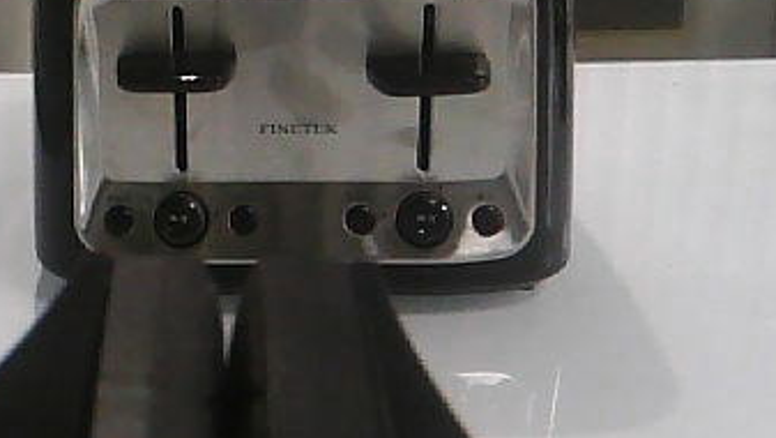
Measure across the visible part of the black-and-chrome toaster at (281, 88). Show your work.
True size ≈ 24.7 cm
Endpoints: (37, 88), (569, 88)
Apparent size = 569 − 37 = 532 px
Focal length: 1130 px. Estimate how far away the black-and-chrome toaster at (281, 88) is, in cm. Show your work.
Distance = focal length × true size / apparent size = 1130 × 24.7 / 532 = 52.5 cm
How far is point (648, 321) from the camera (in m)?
0.537
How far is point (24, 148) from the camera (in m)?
0.774
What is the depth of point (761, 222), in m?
0.641
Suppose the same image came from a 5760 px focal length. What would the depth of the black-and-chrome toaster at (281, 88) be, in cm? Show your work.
Distance = focal length × true size / apparent size = 5760 × 24.7 / 532 = 267.4 cm
